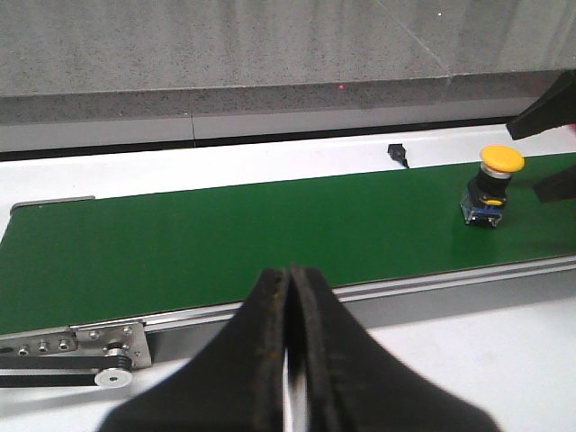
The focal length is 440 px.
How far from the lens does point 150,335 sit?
0.387 meters

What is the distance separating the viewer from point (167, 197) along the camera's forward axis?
0.457 meters

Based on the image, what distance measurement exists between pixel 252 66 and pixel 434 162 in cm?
29.5

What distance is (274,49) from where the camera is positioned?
0.682m

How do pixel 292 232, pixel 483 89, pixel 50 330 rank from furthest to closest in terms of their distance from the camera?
pixel 483 89, pixel 292 232, pixel 50 330

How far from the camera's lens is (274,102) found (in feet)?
2.009

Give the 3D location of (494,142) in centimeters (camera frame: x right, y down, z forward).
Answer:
(31.4, -8.2, 67.8)

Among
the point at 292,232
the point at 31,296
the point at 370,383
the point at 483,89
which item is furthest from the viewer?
the point at 483,89

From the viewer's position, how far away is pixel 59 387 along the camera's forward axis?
1.220 feet

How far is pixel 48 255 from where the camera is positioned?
0.393 meters

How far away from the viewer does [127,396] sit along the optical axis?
369 mm

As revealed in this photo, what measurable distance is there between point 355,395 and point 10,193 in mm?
606

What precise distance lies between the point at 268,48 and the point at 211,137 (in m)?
0.170

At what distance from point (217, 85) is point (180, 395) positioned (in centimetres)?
56.0

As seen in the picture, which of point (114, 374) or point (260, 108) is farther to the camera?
point (260, 108)

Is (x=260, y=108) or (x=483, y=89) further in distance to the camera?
(x=483, y=89)

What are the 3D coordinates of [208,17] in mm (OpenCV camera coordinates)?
(-141, -313, 778)

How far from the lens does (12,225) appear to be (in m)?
0.419

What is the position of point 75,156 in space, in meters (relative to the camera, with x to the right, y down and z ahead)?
(-0.297, -0.055, 0.617)

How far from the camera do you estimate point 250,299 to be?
0.099m

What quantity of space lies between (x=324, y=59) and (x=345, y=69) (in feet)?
0.142

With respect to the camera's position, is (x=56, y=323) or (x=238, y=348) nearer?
(x=238, y=348)

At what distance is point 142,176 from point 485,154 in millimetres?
416
